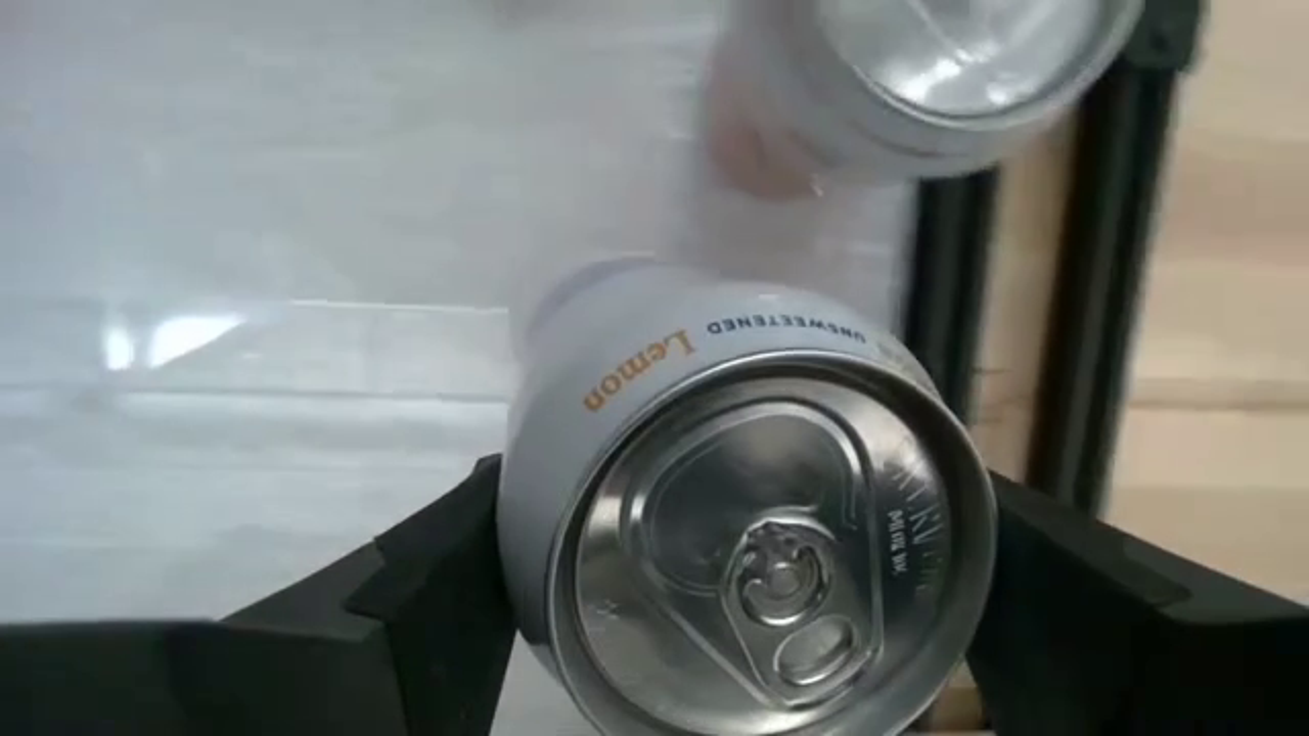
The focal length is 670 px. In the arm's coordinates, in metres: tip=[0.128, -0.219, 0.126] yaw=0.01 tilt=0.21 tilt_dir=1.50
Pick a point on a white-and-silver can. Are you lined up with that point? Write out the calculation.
White-and-silver can: pixel (747, 514)
Where the gripper would land: (731, 481)
Error right in the image ≈ -0.002 m
Error up in the image ≈ 0.007 m, ignoring height (the point only appears below the landing spot because of the viewpoint)
Image right, in the arm's axes = (cos(yaw), sin(yaw)) = (cos(0.01), sin(0.01)) = (1.000, 0.010)
Image up, in the arm's axes = (-sin(yaw), cos(yaw)) = (-0.010, 1.000)
Move = error right · image right + error up · image up = -0.002 · (1.000, 0.010) + 0.007 · (-0.010, 1.000) = (-0.002, 0.007) m
Target = tip + move = (0.128, -0.219) + (-0.002, 0.007) = (0.126, -0.212) m
Distance to move = √((-0.002)² + 0.007²) = 0.007 m
Lined up (within 0.02 m)? 0.007 < 0.02, so yes
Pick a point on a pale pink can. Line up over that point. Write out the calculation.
Pale pink can: pixel (921, 64)
Where the gripper would land: (731, 481)
Error right in the image ≈ 0.038 m
Error up in the image ≈ 0.074 m
Image right, in the arm's axes = (cos(yaw), sin(yaw)) = (cos(0.01), sin(0.01)) = (1.000, 0.010)
Image up, in the arm's axes = (-sin(yaw), cos(yaw)) = (-0.010, 1.000)
Move = error right · image right + error up · image up = 0.038 · (1.000, 0.010) + 0.074 · (-0.010, 1.000) = (0.037, 0.074) m
Target = tip + move = (0.128, -0.219) + (0.037, 0.074) = (0.165, -0.145) m
Distance to move = √(0.037² + 0.074²) = 0.083 m
Lined up before the move (within 0.02 m)? 0.083 ≥ 0.02, so no
